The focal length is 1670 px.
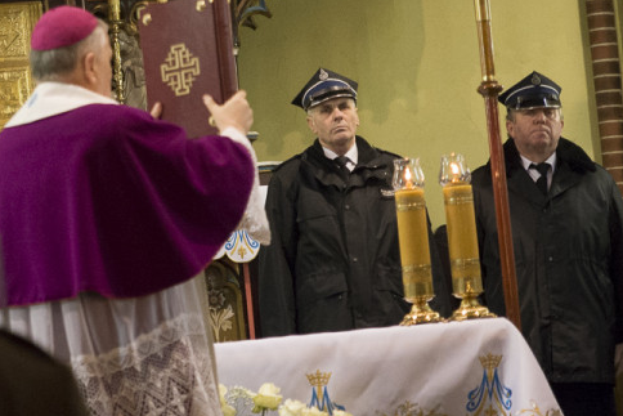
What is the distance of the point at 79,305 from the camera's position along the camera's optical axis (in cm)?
365

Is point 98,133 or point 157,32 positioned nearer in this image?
point 98,133

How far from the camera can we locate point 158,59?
171 inches

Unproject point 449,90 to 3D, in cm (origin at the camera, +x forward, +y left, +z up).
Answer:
(918, -75, 64)

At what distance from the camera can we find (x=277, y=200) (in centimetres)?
641

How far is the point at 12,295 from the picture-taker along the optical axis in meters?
3.68

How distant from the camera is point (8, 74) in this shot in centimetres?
732

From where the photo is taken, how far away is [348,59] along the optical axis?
906cm

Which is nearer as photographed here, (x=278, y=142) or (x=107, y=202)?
(x=107, y=202)

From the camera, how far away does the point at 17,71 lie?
7.32 metres

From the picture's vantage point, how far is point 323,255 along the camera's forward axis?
641 cm

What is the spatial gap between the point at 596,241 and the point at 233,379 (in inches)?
92.6

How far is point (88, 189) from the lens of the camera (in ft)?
11.8

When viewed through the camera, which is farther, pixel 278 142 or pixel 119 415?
pixel 278 142

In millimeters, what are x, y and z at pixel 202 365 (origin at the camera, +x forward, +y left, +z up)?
(3790, 246, -355)

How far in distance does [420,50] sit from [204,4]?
196 inches

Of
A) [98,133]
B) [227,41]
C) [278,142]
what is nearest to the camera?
[98,133]

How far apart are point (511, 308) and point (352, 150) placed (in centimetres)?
183

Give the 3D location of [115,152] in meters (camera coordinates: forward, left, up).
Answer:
(3.60, 0.42, 0.12)

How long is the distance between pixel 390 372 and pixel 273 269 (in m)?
1.81

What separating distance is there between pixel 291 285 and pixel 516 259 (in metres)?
0.88

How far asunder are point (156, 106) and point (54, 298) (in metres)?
0.77

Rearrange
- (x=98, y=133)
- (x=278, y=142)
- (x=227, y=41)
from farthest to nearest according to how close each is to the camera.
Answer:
(x=278, y=142), (x=227, y=41), (x=98, y=133)
